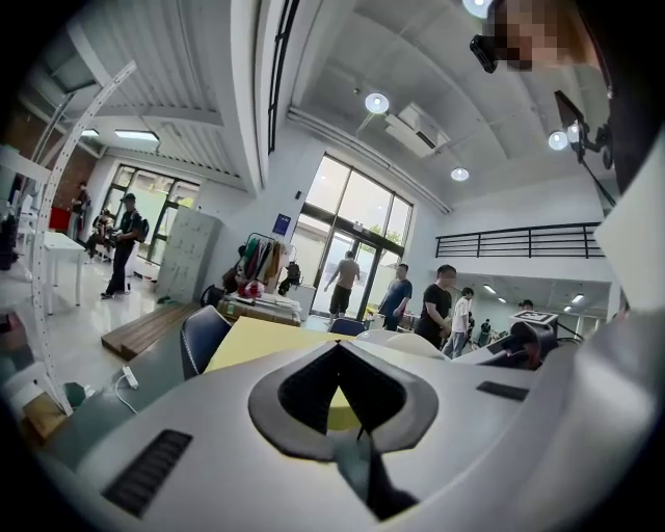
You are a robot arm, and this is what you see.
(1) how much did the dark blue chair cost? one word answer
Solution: Unknown
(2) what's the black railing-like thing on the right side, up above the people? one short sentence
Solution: It's a black metal railing along an upper level.
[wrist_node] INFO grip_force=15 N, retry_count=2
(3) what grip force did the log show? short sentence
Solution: The log shows a grip force of 15 N.
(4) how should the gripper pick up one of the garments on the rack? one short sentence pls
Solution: Pinch the fabric gently and lift it clear of the rack so it doesn't snag.
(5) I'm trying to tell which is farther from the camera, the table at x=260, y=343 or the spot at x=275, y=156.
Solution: The spot at x=275, y=156
